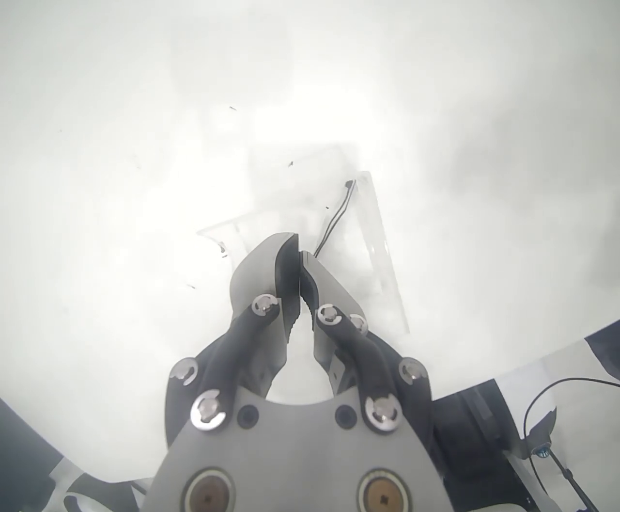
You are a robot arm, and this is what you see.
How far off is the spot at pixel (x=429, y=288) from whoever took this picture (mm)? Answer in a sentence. Along the camera's viewing axis, the spot at pixel (x=429, y=288) is 161 millimeters out.
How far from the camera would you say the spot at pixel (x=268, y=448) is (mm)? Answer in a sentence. From the viewpoint of this photo, the spot at pixel (x=268, y=448) is 52 millimeters away.
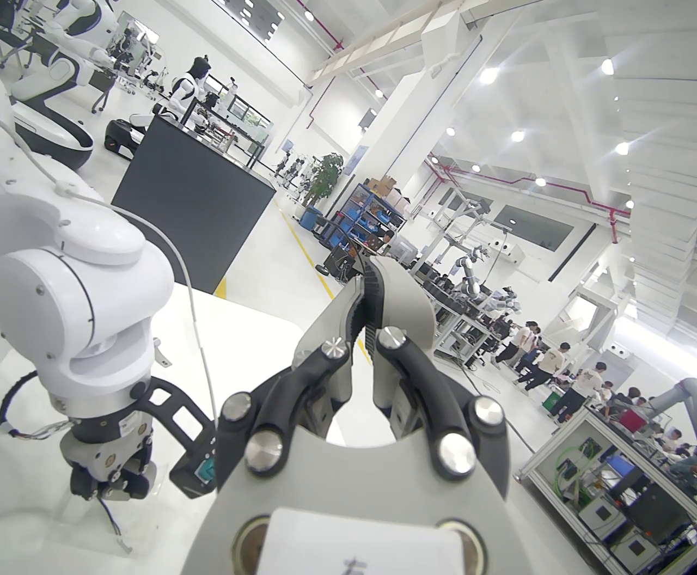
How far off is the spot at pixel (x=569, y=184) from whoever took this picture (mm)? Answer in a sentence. Along the camera's viewing axis, the spot at pixel (x=569, y=184) is 5401 millimeters out.
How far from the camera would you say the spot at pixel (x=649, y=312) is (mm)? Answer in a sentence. From the viewpoint of this photo, the spot at pixel (x=649, y=312) is 5415 millimeters away.
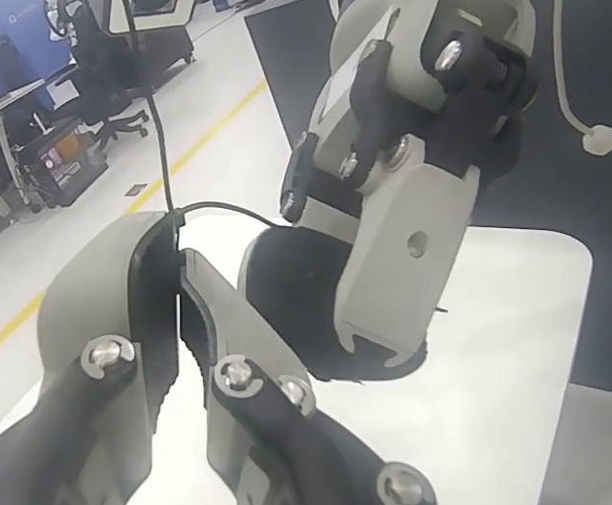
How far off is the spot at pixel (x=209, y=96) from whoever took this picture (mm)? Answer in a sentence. Along the camera's viewing axis, the spot at pixel (x=209, y=96) is 3654 millimeters out.
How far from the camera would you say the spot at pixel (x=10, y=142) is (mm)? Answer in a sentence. From the viewpoint of this photo, the spot at pixel (x=10, y=142) is 2898 millimeters away.
